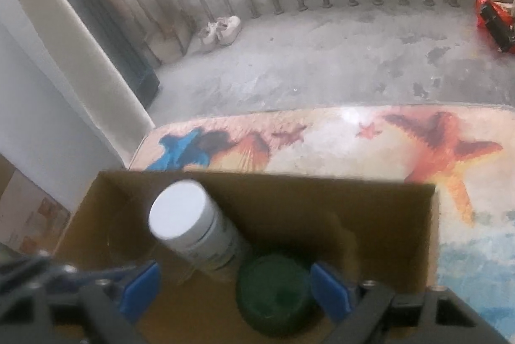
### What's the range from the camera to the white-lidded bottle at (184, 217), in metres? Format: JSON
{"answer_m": 0.25}

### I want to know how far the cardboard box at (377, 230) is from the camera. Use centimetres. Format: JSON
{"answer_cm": 23}

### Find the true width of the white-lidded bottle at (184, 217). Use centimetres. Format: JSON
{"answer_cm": 5}

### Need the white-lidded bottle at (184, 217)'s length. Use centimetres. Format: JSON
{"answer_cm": 10}

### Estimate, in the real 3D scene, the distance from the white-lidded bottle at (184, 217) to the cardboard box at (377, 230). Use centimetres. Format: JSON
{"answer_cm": 16}

